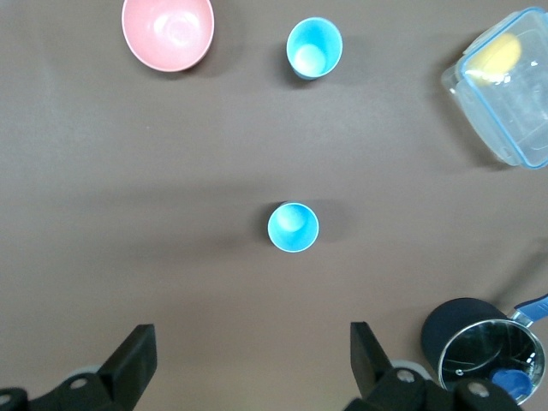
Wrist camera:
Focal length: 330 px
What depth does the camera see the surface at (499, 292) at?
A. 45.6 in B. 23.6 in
B

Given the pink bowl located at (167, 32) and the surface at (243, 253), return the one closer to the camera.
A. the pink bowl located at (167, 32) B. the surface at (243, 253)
A

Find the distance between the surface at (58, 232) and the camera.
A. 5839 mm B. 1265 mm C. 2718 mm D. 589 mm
D

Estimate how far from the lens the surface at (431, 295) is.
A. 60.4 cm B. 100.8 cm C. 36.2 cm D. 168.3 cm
A

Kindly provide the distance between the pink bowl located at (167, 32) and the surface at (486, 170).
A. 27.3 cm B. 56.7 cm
B

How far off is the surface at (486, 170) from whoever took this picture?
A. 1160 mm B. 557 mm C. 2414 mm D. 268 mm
B

